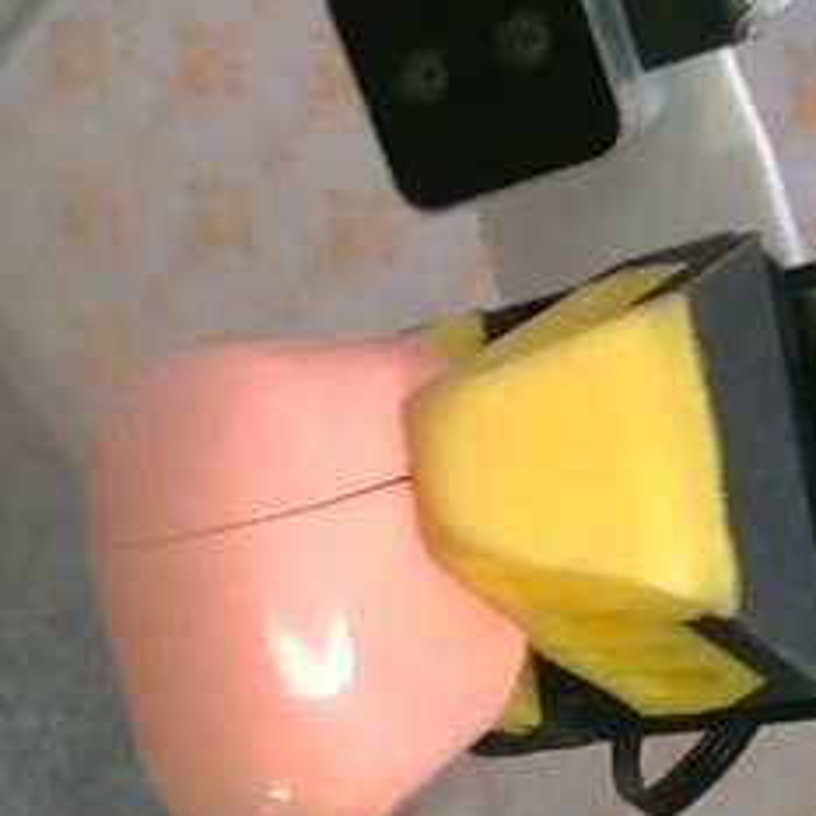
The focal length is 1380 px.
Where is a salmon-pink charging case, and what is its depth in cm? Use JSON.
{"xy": [299, 660], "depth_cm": 11.0}
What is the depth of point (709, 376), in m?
0.146
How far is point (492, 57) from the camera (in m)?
0.206
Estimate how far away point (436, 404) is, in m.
0.127
